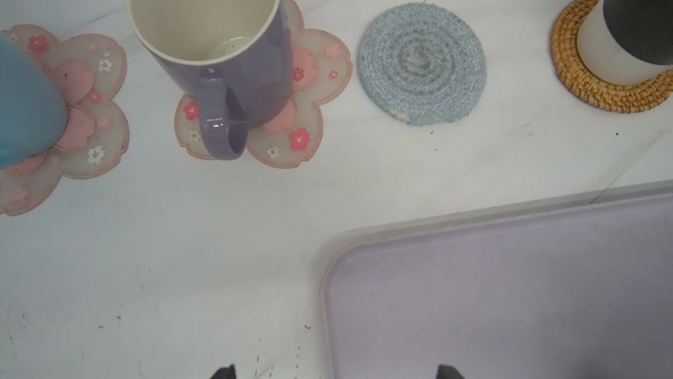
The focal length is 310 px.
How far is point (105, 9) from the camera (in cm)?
27.4
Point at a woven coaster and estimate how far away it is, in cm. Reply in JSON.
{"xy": [610, 97], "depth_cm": 25.5}
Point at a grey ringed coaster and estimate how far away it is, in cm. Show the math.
Pixel: (420, 51)
Edge pixels: (357, 70), (485, 57)
Span in pixels = √((485 - 357)² + (70 - 57)²) = 129 px
True span ≈ 10.7 cm
Distance = focal length · true span / span in pixels = 310 · 10.7 / 129 = 25.7 cm
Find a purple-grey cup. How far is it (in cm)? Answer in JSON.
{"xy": [208, 8], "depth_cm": 22.2}
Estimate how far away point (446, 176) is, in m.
0.25
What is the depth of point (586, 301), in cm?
22.6
